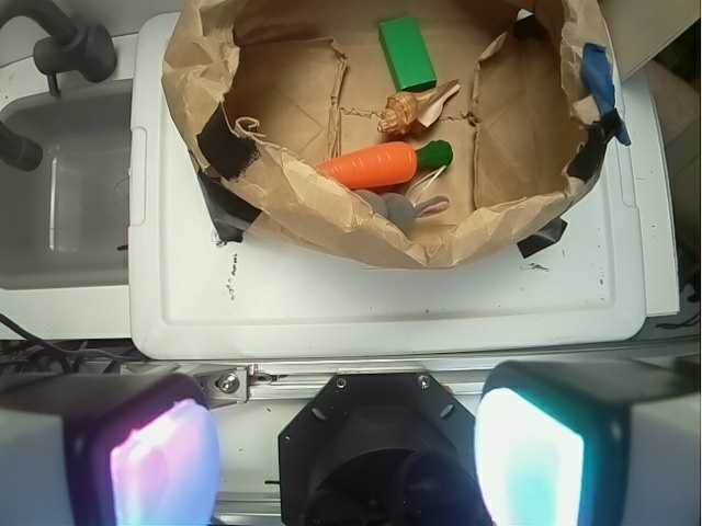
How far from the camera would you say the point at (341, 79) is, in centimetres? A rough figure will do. 28 centimetres.
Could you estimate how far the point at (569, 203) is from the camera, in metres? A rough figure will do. 0.17 metres.
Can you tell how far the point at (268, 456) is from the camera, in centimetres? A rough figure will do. 28 centimetres.
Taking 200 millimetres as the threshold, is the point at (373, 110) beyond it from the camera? Yes.
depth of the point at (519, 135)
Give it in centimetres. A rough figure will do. 28 centimetres.
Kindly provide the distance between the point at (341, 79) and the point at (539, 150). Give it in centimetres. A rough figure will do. 17 centimetres.
